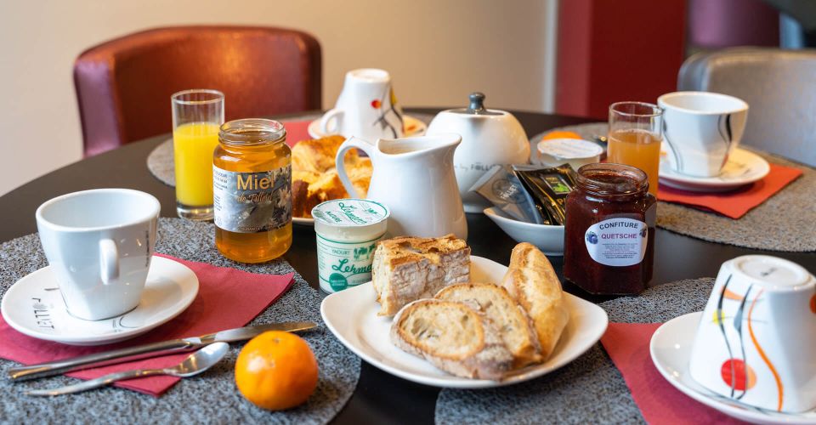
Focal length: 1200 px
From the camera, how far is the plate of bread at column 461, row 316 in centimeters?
approximately 80.8 centimetres

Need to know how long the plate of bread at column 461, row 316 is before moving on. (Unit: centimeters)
approximately 19.9 centimetres

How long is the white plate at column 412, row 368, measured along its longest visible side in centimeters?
approximately 19.2 centimetres

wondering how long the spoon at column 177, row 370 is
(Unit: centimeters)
approximately 13.9 centimetres

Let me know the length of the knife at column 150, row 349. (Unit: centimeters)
approximately 21.4 centimetres

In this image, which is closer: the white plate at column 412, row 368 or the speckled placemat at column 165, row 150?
the white plate

